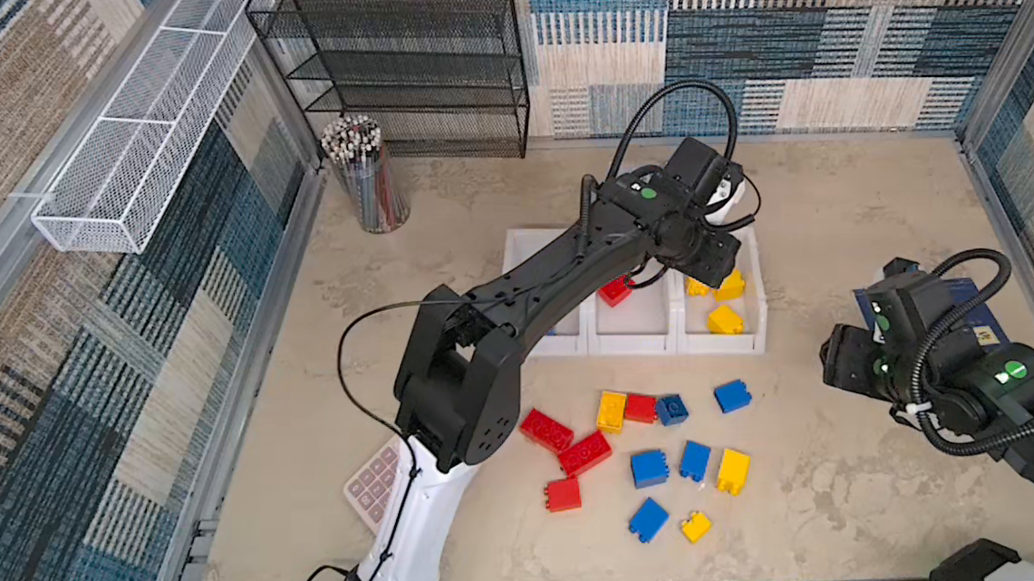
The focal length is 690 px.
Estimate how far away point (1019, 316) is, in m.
1.002
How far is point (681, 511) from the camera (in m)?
0.833
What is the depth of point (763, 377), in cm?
94.0
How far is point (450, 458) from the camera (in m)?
0.550
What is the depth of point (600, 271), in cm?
62.2
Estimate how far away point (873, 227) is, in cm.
111.2
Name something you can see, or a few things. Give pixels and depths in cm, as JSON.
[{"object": "blue lego", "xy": [649, 468], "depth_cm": 86.1}, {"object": "hollow yellow lego", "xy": [612, 416], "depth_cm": 90.5}, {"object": "small yellow lego", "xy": [698, 525], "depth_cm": 81.4}, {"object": "blue lego", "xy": [732, 396], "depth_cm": 91.8}, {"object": "blue lego", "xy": [648, 521], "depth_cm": 82.4}, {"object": "small red lego", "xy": [560, 495], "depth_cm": 84.5}]
